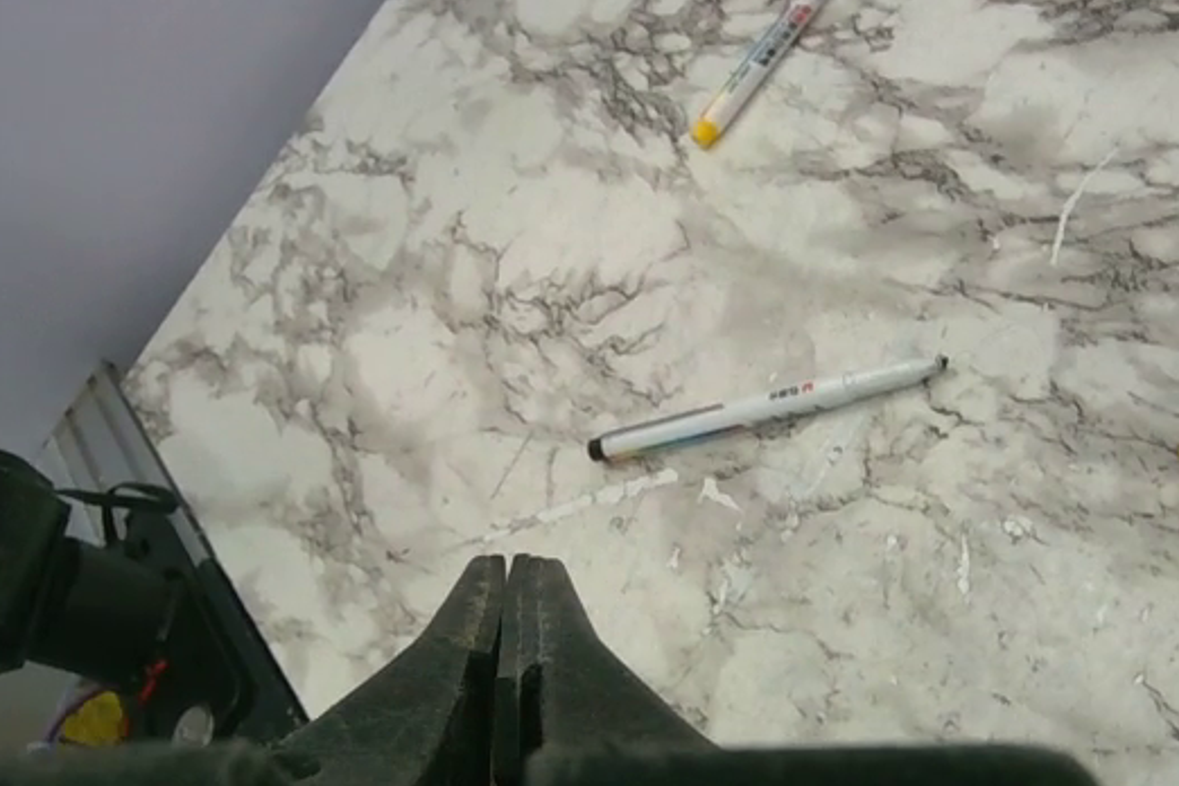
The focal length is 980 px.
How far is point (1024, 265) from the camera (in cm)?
29.2
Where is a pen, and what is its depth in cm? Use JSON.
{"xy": [816, 396], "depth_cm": 31.1}
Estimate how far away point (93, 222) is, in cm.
67.0
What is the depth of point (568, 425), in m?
0.387
